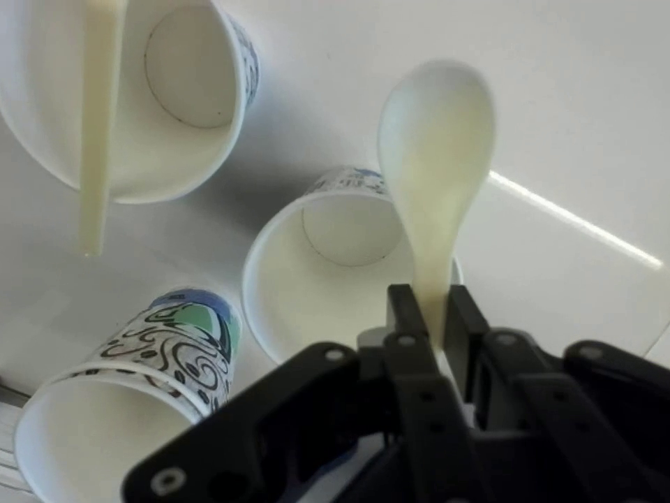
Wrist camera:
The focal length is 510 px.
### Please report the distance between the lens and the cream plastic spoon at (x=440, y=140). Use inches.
6 inches

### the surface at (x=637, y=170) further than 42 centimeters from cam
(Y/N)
N

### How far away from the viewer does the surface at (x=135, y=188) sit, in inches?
8 inches

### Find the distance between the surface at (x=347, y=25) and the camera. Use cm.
27 centimeters

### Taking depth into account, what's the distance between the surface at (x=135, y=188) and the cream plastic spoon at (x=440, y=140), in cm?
11 centimeters

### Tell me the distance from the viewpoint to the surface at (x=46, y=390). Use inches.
9 inches

